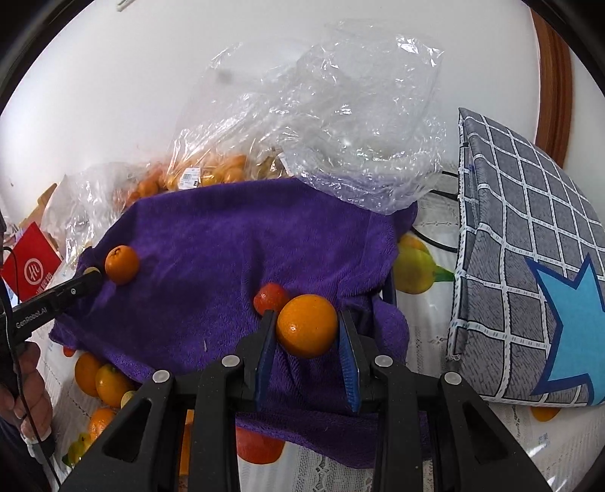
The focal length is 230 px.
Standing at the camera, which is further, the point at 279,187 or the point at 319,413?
the point at 279,187

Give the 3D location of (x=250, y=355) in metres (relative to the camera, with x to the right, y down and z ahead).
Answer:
(-0.021, 0.036, 0.079)

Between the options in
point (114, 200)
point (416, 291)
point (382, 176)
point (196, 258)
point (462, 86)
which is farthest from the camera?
point (114, 200)

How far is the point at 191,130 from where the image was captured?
0.32 m

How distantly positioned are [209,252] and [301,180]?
114 millimetres

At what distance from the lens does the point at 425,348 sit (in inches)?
5.00

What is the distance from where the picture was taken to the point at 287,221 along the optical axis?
0.23m

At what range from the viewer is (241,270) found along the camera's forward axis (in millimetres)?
188

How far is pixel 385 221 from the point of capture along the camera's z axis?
0.529ft

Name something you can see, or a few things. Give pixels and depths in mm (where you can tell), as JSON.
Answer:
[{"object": "red packet", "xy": [30, 269]}, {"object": "blue star", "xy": [534, 266]}, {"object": "small red fruit", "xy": [270, 297], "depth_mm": 143}, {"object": "towel", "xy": [212, 242], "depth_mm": 223}]

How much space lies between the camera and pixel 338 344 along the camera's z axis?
11.3 centimetres

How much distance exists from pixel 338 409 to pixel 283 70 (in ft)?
1.30

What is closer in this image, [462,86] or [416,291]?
[416,291]

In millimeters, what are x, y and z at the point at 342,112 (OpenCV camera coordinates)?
(39, -155, 214)

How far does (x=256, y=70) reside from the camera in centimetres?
26.3

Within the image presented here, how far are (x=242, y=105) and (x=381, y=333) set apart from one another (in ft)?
1.16

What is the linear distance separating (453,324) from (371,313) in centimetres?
5.4

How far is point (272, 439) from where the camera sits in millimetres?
100
